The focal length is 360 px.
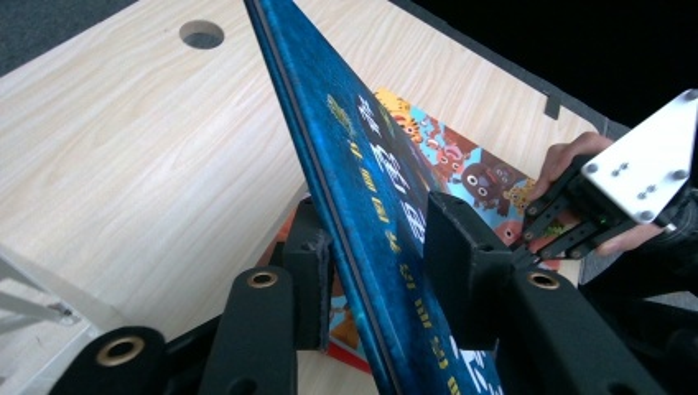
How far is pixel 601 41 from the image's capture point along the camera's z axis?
3.689ft

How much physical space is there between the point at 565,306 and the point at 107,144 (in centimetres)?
38.0

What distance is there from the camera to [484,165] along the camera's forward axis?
39.7 centimetres

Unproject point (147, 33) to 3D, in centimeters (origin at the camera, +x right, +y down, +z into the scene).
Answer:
(-22.7, -18.5, 39.9)

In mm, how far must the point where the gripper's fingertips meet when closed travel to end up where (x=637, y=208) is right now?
218

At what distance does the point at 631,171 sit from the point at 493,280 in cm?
23.0

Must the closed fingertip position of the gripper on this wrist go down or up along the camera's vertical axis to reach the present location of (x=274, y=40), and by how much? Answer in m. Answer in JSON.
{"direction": "up", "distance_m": 0.052}

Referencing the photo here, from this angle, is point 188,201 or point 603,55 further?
point 603,55

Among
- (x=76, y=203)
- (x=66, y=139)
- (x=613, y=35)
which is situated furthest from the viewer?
(x=613, y=35)

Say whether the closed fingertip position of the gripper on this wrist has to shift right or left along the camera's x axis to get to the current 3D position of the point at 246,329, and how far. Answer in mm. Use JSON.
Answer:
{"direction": "left", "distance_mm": 26}

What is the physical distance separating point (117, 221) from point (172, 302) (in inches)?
3.36

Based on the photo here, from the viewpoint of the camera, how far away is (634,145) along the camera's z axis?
239 mm

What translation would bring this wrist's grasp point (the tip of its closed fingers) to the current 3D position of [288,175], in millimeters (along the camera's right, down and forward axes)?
(-70, -30, 248)

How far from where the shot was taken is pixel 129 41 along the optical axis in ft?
1.271

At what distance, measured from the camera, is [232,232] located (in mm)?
321

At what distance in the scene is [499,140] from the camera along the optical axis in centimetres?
46.5

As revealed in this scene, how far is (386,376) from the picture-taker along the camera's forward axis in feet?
0.230

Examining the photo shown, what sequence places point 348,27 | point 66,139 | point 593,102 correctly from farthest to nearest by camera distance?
point 593,102
point 348,27
point 66,139

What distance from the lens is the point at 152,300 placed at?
0.917 ft

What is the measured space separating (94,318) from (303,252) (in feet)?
0.412

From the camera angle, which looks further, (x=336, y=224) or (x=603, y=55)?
(x=603, y=55)

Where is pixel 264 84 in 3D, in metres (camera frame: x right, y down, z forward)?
(-0.097, -0.129, 0.408)

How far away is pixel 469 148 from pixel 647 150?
180 mm

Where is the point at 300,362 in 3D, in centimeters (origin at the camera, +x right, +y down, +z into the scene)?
(-3.9, 13.3, 28.6)

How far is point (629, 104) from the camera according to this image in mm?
1262

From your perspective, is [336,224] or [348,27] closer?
[336,224]

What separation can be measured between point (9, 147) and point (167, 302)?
196 millimetres
